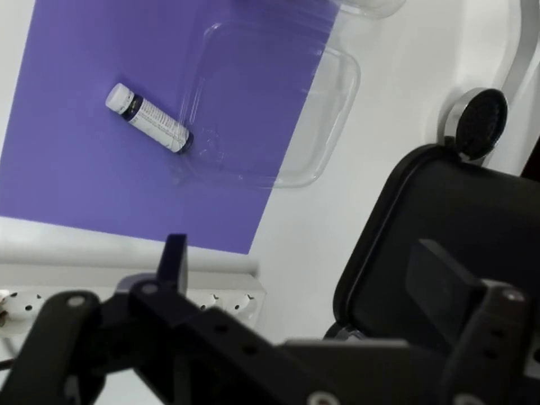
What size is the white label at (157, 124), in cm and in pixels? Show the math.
Actual size ≈ 4.8 cm
Endpoints: (138, 111), (185, 143)
Apparent size = √((185 - 138)² + (143 - 111)²) = 57 px
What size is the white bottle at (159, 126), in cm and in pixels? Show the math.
Actual size ≈ 8.0 cm
Endpoints: (110, 92), (189, 147)
Apparent size = √((189 - 110)² + (147 - 92)²) = 96 px
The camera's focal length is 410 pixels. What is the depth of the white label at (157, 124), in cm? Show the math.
Depth = focal length × actual size / apparent size = 410 × 4.8 / 57 = 34.5 cm
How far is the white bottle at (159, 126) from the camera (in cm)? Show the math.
Depth = focal length × actual size / apparent size = 410 × 8.0 / 96 = 34.2 cm
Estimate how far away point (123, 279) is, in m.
0.389
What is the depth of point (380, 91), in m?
0.471
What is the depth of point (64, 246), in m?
0.372
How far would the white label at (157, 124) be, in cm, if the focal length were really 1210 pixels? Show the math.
Depth = focal length × actual size / apparent size = 1210 × 4.8 / 57 = 101.9 cm
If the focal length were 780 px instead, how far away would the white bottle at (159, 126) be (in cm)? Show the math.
Depth = focal length × actual size / apparent size = 780 × 8.0 / 96 = 65.0 cm
